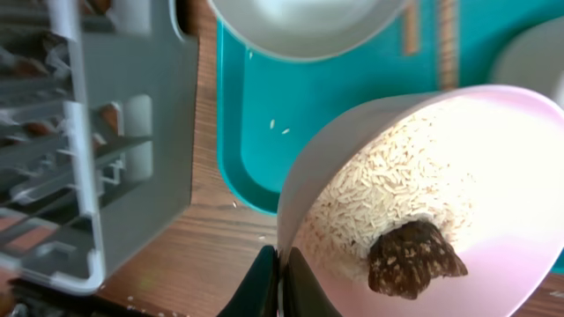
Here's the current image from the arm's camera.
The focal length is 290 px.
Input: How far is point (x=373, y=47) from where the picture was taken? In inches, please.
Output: 7.4 inches
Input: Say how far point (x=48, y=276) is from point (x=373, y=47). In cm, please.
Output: 26.3 centimetres
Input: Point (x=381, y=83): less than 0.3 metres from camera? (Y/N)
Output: Y
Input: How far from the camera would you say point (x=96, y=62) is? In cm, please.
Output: 13.8 centimetres
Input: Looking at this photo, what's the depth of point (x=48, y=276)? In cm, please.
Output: 18.7 centimetres
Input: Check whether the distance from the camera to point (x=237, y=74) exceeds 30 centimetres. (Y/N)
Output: N
